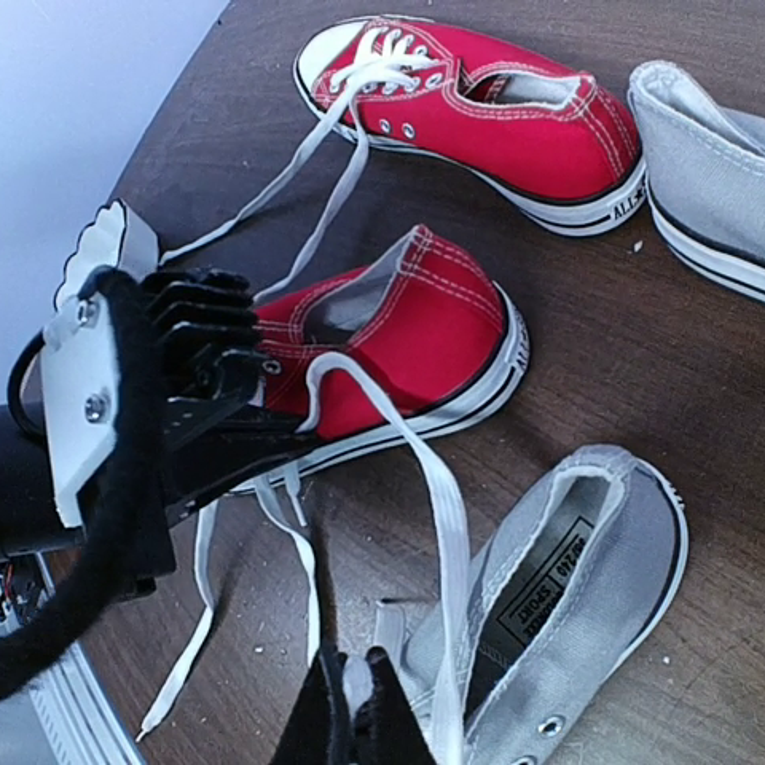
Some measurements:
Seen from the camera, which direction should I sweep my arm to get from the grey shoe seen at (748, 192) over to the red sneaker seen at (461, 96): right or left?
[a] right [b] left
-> b
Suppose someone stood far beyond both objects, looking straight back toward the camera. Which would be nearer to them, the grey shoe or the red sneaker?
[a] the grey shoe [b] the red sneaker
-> b
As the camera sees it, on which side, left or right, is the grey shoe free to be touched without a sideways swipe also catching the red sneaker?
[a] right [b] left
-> a
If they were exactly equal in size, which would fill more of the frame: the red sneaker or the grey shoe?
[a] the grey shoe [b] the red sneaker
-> a
